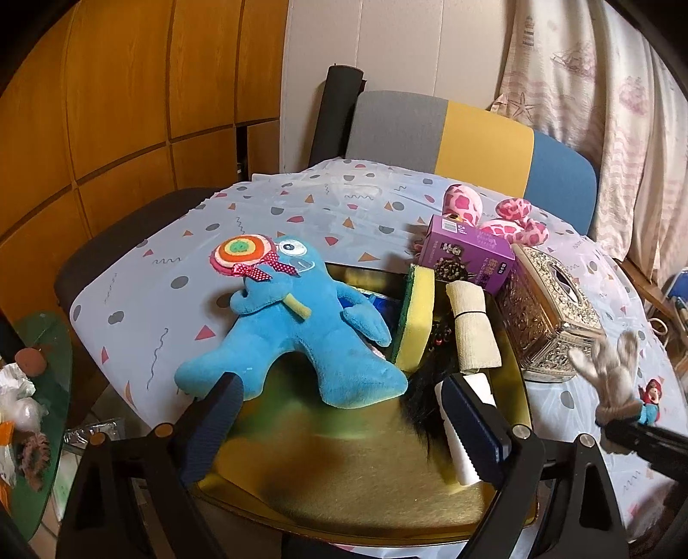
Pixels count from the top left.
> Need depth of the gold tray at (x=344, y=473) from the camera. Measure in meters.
0.187 m.
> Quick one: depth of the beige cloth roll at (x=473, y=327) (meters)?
0.251 m.
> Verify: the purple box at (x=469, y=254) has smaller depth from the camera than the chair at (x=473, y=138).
Yep.
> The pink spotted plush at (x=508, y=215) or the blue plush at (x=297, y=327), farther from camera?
The pink spotted plush.
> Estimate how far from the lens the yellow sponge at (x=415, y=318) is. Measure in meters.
0.231 m.
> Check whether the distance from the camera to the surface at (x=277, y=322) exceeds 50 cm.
Nope.
